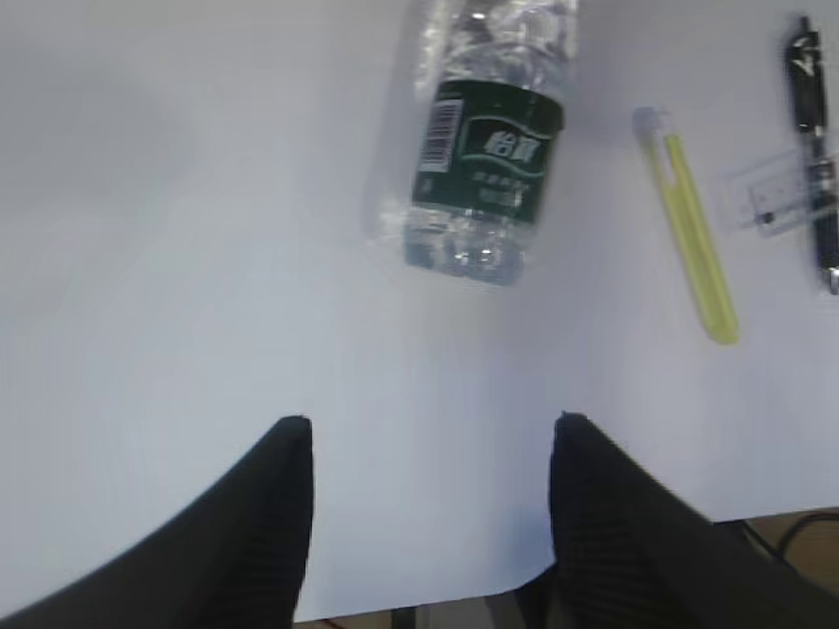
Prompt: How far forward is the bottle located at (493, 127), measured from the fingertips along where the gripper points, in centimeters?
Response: 17.8 cm

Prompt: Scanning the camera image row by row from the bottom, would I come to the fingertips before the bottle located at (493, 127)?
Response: Yes

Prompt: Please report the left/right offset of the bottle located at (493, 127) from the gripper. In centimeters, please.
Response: Right 2.8 cm

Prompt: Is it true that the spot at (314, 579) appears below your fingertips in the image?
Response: Yes

